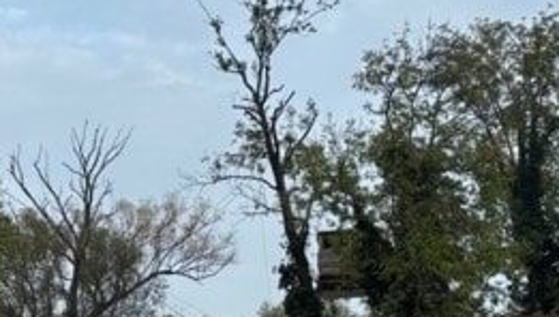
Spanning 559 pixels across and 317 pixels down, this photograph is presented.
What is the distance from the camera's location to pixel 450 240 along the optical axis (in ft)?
124

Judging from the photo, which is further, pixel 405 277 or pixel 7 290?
pixel 7 290

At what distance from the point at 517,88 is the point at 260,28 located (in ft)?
41.7

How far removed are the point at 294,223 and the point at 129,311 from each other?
22.1 m

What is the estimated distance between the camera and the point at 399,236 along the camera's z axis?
3836 centimetres

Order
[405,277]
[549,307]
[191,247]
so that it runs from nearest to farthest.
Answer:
[405,277] < [549,307] < [191,247]

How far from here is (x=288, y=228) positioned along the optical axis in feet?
135

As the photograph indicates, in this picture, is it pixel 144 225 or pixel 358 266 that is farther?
pixel 144 225

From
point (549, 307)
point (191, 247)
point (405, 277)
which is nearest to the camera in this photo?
point (405, 277)

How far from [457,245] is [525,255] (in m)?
7.81

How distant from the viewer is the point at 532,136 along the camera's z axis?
49.7 metres

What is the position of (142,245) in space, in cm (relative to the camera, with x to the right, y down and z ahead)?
(-665, 421, 5854)

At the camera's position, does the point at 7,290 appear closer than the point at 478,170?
No

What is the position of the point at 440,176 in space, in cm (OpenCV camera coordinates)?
(500, 59, 3890)

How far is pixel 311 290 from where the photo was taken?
137 ft

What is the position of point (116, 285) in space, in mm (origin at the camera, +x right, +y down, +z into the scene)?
(-7845, 6154, 57969)

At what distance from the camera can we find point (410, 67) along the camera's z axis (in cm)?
4361

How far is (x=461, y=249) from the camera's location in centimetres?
3811

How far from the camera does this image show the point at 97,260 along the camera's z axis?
190 feet

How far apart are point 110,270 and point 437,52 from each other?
68.0 feet

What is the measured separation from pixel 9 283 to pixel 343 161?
2500 centimetres

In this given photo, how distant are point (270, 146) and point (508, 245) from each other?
846 centimetres

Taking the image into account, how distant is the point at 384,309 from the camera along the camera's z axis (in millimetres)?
37661
